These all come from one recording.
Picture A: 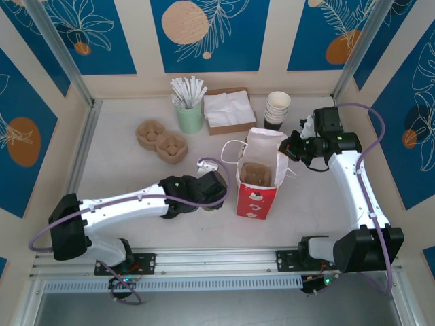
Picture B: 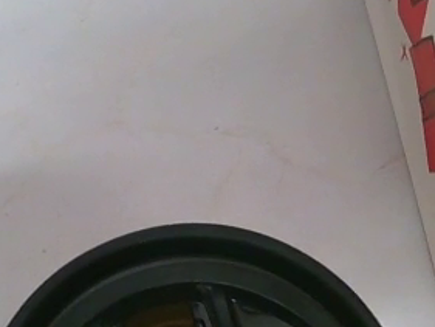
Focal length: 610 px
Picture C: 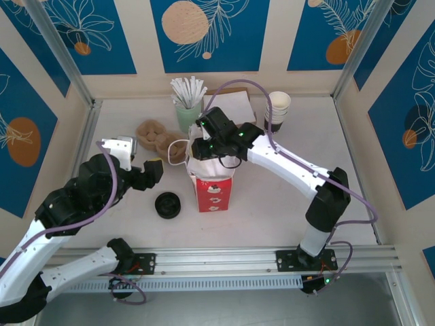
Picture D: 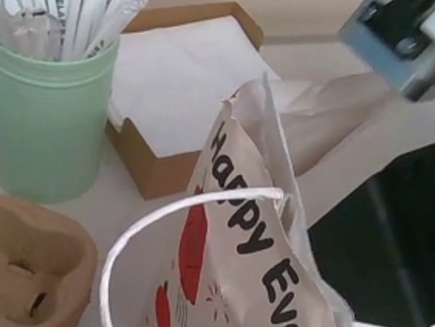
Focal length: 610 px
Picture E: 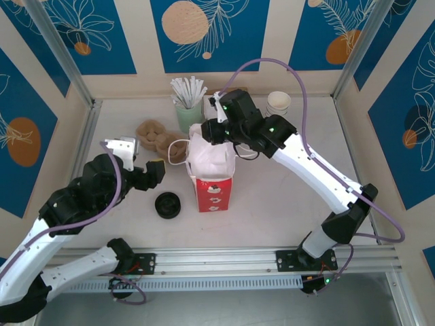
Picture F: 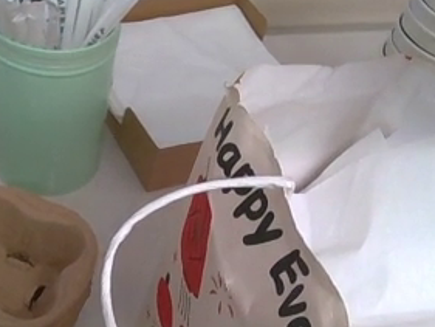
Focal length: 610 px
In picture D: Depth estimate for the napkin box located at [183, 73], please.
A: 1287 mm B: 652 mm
B
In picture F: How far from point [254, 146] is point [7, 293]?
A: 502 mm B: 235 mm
B
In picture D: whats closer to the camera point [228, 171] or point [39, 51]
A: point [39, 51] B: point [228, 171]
B
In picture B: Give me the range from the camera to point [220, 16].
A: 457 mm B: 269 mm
B
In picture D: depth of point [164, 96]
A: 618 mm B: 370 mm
A
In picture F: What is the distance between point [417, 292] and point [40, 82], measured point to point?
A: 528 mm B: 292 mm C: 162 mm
B
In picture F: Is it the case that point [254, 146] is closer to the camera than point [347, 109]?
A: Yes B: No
A
